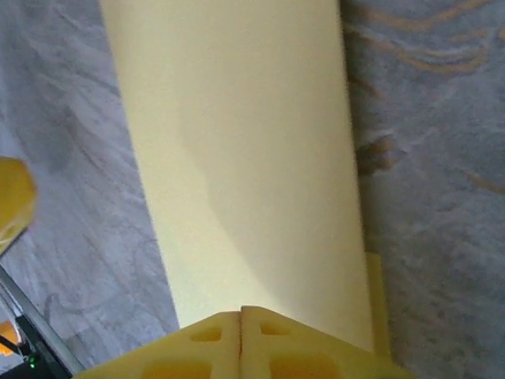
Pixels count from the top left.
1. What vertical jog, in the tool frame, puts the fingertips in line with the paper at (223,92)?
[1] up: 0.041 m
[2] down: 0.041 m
[1] up: 0.041 m
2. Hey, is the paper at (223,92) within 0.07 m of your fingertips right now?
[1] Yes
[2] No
[1] Yes
